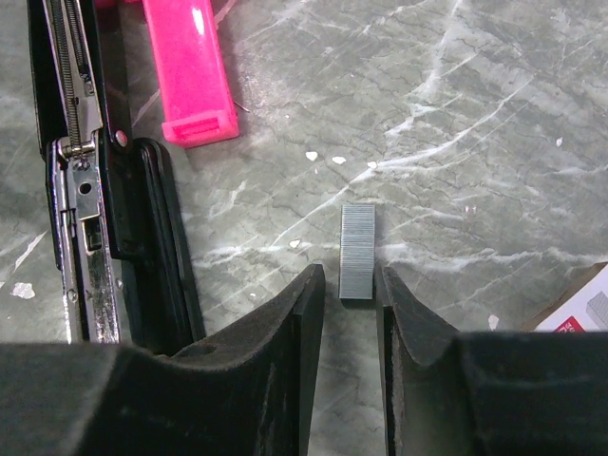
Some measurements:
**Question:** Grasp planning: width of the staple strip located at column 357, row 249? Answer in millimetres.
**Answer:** 13 millimetres

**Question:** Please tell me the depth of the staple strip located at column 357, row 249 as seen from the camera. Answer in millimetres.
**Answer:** 153 millimetres

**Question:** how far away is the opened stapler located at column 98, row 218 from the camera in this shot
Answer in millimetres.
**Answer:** 132 millimetres

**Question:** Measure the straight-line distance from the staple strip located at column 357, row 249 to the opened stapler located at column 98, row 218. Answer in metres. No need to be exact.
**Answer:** 0.09 metres

